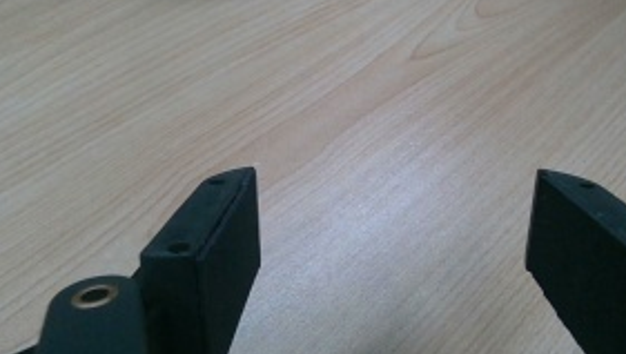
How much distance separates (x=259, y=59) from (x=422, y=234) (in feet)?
0.36

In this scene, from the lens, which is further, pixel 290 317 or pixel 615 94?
pixel 615 94

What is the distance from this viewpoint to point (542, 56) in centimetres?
20.3

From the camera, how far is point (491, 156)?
17.1cm

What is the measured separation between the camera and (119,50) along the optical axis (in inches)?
8.81

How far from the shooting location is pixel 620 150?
0.555 feet

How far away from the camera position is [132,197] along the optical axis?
171 mm

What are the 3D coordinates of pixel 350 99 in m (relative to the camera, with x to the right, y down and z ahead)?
(0.016, -0.031, 0.195)

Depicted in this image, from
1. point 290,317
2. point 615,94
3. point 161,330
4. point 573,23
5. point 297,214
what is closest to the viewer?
point 161,330

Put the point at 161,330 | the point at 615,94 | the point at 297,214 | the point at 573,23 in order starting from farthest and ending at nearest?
the point at 573,23 > the point at 615,94 > the point at 297,214 > the point at 161,330

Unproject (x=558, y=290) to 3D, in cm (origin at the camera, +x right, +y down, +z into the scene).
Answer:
(4.5, 2.1, 8.6)

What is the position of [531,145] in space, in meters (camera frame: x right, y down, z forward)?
(0.081, -0.012, 0.174)

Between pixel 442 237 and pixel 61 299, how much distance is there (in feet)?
0.37

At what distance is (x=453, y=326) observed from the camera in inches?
5.31

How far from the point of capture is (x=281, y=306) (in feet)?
0.47

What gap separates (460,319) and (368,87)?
0.10 m

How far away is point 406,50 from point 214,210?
0.15 m

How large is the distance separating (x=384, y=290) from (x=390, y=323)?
0.01 meters

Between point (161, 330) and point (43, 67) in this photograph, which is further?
point (43, 67)

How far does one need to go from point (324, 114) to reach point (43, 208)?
10.4 centimetres

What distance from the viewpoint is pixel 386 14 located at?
22.9 cm

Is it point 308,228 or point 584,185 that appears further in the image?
point 308,228

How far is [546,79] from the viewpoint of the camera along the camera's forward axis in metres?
0.20
